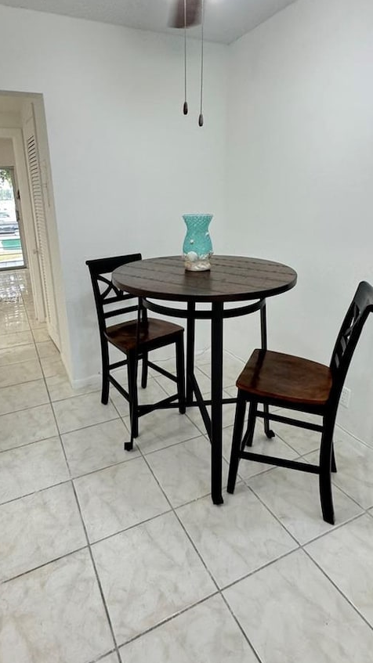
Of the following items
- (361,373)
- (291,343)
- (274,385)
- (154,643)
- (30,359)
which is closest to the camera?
(154,643)

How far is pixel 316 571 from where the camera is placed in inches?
60.1

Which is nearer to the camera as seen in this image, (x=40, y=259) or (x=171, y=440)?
(x=171, y=440)

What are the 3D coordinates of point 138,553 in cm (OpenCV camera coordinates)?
(-20, 89, 158)

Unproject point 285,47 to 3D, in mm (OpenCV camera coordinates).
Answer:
(594, -1715, 2093)

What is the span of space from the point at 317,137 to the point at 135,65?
51.3 inches

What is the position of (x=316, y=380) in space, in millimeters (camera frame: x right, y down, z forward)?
(569, 206, 1680)

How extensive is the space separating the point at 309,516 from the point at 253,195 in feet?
6.59

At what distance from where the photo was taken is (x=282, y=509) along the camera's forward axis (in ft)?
5.85

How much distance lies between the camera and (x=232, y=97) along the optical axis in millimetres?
2628

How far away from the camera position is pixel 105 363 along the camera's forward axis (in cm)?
247

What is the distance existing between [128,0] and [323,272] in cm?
186

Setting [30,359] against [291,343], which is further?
[30,359]

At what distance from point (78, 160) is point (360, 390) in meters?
2.21

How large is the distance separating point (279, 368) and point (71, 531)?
1178 mm

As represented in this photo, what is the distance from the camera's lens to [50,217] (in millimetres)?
2536

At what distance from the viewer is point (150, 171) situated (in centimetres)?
256

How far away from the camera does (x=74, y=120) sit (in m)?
2.21

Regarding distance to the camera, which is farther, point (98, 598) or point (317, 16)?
point (317, 16)

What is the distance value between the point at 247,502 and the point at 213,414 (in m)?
0.51

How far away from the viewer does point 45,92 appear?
2078mm

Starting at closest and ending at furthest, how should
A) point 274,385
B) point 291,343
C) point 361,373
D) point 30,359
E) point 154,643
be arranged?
point 154,643 → point 274,385 → point 361,373 → point 291,343 → point 30,359

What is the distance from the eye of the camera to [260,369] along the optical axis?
5.79 feet
